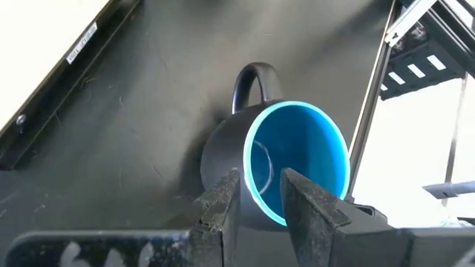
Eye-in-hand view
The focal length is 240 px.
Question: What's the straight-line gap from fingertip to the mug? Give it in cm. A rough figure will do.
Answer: ~12 cm

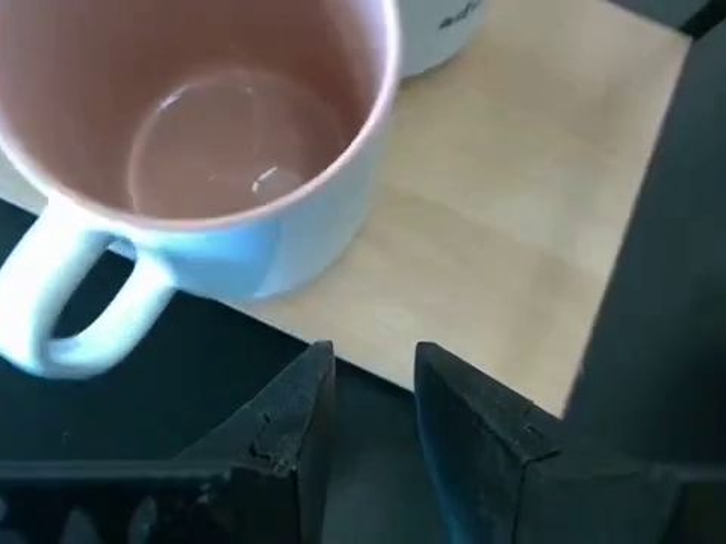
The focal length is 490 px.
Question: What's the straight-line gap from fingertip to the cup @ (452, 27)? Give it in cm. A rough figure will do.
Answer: ~14 cm

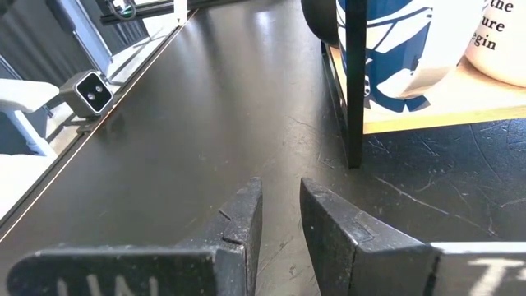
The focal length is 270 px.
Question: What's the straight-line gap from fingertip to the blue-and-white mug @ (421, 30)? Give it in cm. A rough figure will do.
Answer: ~11 cm

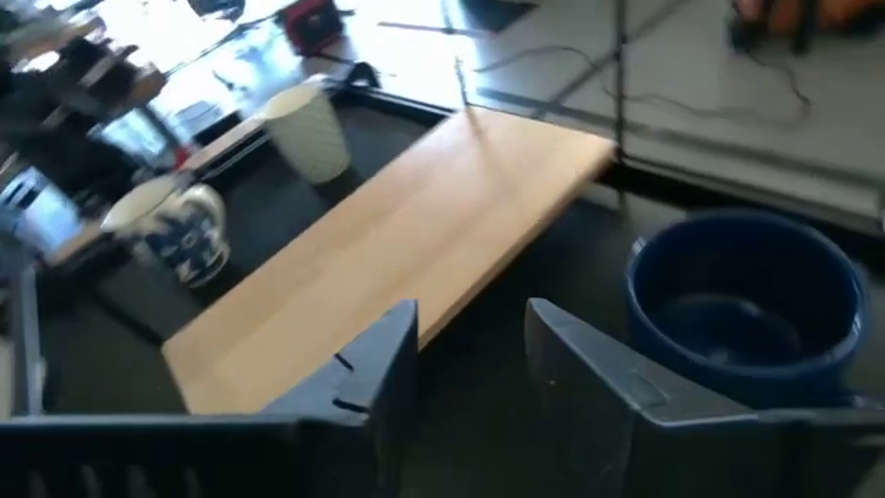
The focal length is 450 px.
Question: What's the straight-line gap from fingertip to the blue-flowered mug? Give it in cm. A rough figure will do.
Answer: ~41 cm

